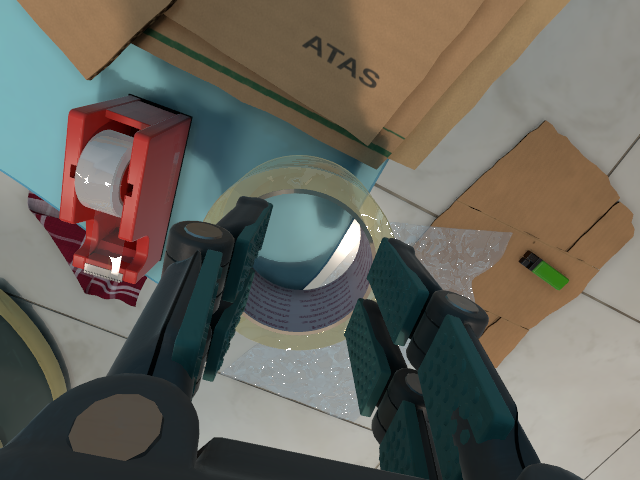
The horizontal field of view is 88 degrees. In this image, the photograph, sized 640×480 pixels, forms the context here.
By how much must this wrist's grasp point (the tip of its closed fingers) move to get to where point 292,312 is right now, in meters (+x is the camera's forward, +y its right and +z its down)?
(0.070, -0.013, 0.023)

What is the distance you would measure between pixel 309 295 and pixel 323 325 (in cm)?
3.8

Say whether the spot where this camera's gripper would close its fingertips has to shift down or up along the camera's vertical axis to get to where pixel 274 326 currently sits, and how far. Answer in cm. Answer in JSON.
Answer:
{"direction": "down", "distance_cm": 2.7}

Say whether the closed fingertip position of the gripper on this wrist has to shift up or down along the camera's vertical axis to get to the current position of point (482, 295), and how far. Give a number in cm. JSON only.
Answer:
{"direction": "down", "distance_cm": 6.6}

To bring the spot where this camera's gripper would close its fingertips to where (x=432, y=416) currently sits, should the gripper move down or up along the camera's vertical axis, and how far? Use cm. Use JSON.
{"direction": "down", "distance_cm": 2.0}

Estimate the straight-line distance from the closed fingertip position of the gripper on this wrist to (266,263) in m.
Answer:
0.095

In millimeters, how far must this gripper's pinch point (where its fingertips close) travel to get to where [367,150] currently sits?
78

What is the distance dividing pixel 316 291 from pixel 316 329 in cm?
4.2

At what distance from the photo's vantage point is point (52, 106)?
183 mm

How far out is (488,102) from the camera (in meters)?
0.428

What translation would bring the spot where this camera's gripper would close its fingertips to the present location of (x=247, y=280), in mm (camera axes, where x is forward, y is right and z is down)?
(4, -25, -4)

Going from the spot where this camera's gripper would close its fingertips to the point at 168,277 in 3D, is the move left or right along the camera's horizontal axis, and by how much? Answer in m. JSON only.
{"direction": "left", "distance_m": 0.029}

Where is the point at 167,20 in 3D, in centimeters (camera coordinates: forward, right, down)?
(14.5, -6.6, -9.6)

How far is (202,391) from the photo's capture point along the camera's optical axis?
58.3cm

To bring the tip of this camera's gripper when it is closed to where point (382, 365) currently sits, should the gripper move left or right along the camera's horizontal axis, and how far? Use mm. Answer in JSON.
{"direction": "right", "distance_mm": 24}

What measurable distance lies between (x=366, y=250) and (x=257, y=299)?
6.9 cm

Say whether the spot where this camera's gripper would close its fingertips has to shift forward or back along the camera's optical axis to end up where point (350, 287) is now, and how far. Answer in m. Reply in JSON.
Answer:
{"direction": "forward", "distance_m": 0.070}

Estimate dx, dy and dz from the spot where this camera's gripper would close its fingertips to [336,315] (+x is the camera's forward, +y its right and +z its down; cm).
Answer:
(5.7, 1.3, 2.1)

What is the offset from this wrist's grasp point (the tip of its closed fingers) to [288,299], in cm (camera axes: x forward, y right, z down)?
(8.3, -1.7, 1.7)

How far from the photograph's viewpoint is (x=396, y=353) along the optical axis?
0.117m
